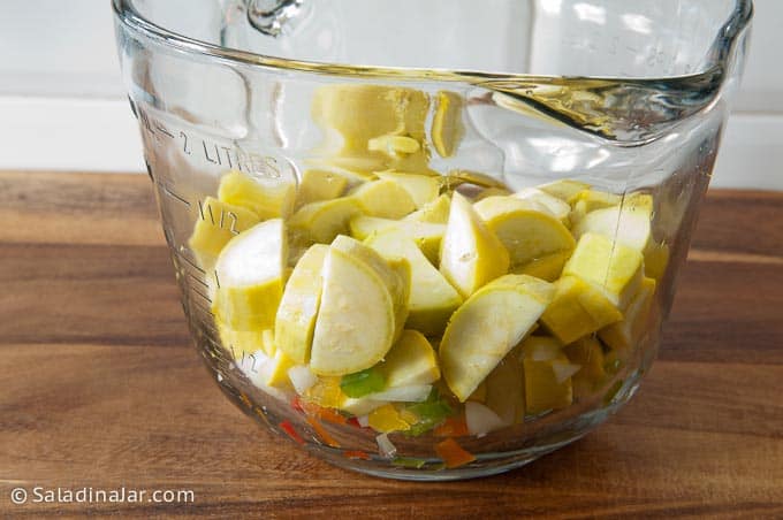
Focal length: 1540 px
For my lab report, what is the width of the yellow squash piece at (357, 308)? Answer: Looks like 2.6 cm.
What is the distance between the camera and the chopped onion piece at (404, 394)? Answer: 48.4 cm.
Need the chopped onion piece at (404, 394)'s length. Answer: 2.0 cm end to end.
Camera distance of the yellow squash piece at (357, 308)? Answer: Estimated at 47.1 cm.
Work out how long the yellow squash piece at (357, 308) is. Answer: It comes to about 3.9 cm.
